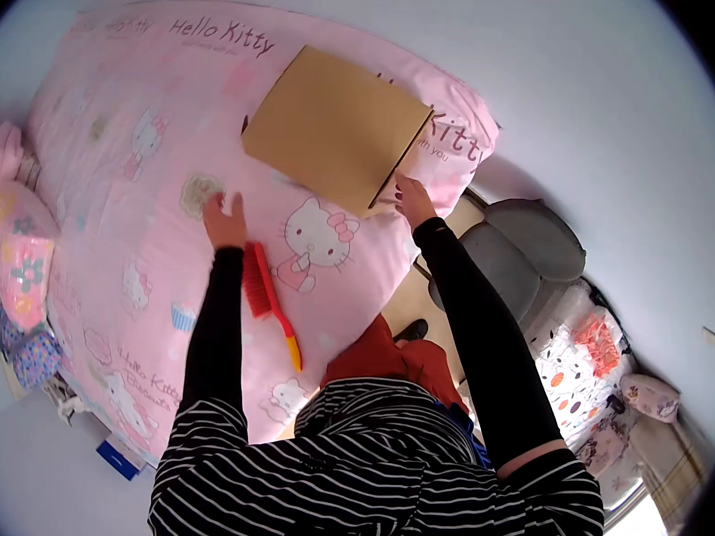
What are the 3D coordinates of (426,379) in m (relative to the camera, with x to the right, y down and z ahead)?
(0.159, 0.249, 0.576)

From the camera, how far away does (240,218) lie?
0.469m

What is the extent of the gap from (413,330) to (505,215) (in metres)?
0.738

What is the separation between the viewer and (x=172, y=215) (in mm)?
611

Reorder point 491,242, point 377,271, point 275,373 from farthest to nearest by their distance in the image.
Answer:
point 491,242 → point 275,373 → point 377,271

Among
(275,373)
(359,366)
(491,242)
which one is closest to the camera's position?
(359,366)

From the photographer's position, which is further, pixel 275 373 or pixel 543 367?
pixel 543 367

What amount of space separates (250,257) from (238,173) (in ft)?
0.668

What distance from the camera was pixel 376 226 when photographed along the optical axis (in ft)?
2.020

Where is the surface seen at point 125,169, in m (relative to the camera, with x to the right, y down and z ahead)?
(-0.676, -0.304, 0.569)

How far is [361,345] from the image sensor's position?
64.6cm

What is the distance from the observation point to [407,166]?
0.577m

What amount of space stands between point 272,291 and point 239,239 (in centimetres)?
21.0

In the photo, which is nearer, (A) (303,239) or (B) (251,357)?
(A) (303,239)

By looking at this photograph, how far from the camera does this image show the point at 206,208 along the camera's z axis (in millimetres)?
473

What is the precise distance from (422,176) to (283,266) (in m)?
0.383

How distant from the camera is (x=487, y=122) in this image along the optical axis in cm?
53.8

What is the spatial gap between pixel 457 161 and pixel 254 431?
0.978 m

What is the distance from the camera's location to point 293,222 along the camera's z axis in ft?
2.041

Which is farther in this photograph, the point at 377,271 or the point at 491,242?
the point at 491,242

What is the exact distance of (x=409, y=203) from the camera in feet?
1.442

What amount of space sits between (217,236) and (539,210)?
0.823 metres

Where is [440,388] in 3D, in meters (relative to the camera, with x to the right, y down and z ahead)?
(0.193, 0.269, 0.570)
